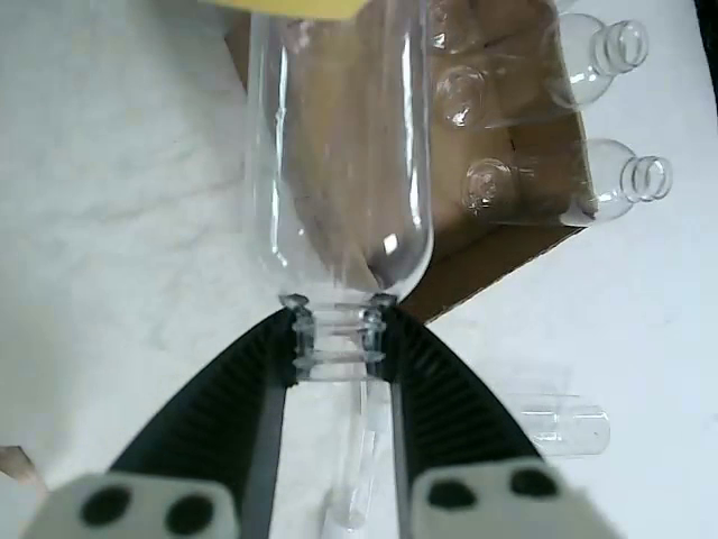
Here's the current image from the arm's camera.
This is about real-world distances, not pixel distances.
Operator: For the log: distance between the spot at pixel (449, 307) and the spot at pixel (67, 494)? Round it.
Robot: 21 centimeters.
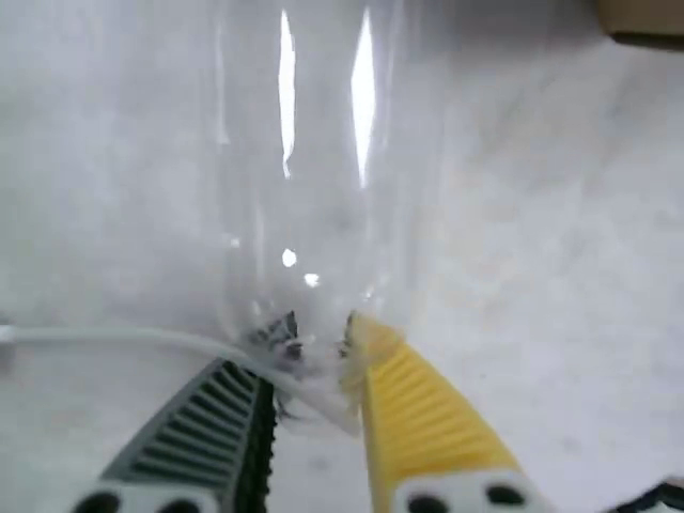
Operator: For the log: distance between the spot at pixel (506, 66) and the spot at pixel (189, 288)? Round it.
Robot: 10 centimeters.
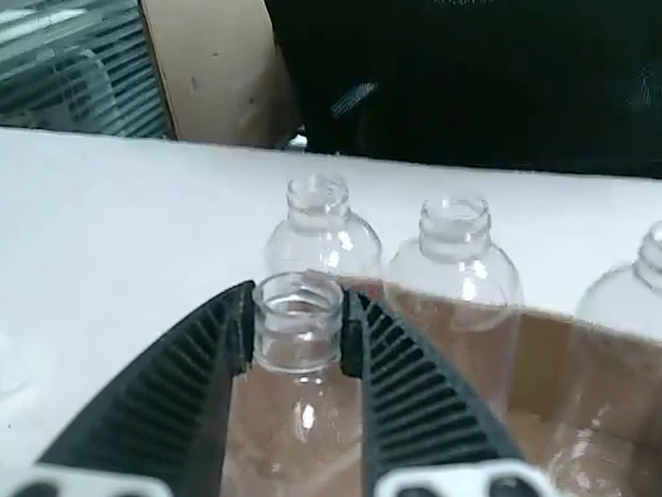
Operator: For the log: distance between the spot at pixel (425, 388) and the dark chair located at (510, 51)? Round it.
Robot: 41 centimeters.
